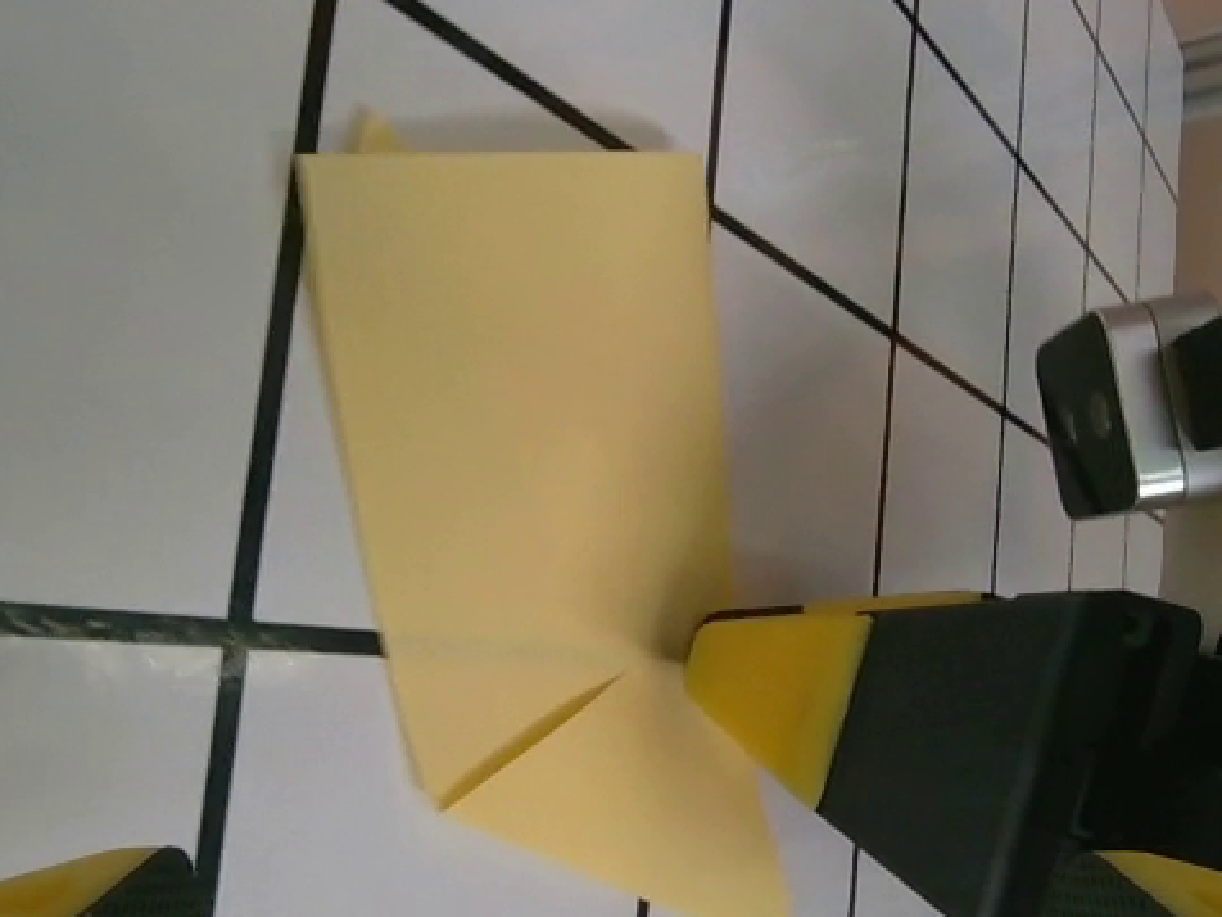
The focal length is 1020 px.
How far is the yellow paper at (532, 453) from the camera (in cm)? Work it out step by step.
Physical span ≈ 13.2 cm
Edges: (498, 156), (581, 870)
Span in pixels = √((581 − 498)² + (870 − 156)²) = 719 px
Distance from the camera = focal length × physical span ÷ span in pixels = 1020 × 13.2 ÷ 719 = 18.7 cm
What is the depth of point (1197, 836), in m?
0.155
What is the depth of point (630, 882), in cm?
20.6
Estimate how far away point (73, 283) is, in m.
0.121
